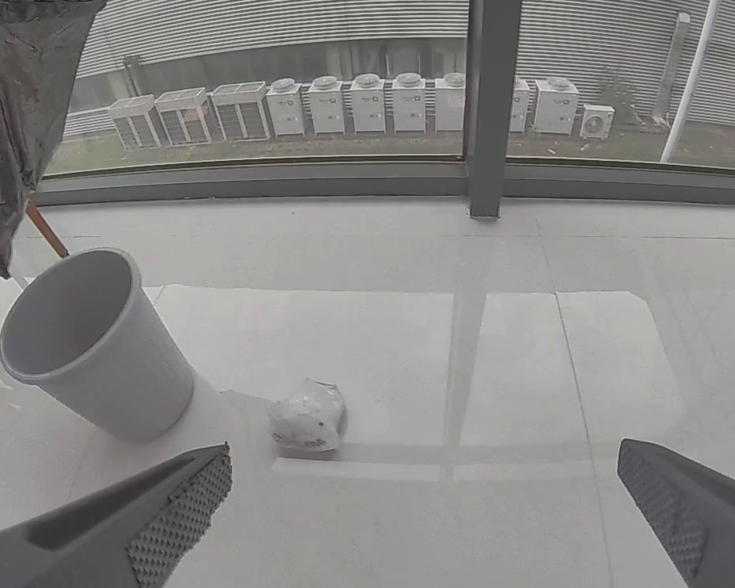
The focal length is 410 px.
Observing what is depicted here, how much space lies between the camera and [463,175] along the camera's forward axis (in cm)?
85.5

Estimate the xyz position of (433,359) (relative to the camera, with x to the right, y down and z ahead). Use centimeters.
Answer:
(10.1, 10.2, 63.8)

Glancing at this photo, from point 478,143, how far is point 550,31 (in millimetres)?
274

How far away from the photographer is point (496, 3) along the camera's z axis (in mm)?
523

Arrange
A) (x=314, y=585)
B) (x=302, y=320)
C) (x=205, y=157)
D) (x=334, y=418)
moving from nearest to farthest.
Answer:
1. (x=314, y=585)
2. (x=334, y=418)
3. (x=302, y=320)
4. (x=205, y=157)

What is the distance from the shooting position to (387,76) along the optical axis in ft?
2.58

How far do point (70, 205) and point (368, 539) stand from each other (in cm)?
119.3

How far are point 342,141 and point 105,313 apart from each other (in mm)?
604

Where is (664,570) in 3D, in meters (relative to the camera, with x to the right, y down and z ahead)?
(0.351, 0.357, 0.382)

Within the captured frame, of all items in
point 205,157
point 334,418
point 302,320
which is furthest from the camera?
point 205,157

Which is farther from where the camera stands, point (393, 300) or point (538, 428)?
point (393, 300)

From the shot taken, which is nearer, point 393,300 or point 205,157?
point 393,300

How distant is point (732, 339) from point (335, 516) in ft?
2.31

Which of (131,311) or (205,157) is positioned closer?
(131,311)

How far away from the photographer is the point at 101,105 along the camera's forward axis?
0.91 metres

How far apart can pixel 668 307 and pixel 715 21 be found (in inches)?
23.87

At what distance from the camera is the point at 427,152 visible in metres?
0.91

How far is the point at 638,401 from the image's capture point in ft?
1.74

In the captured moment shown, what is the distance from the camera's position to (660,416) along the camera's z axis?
51.0 cm

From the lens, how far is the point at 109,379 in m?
0.47

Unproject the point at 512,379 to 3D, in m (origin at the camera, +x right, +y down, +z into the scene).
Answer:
(0.215, 0.131, 0.595)

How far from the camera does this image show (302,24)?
72.7cm

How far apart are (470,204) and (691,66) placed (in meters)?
0.58
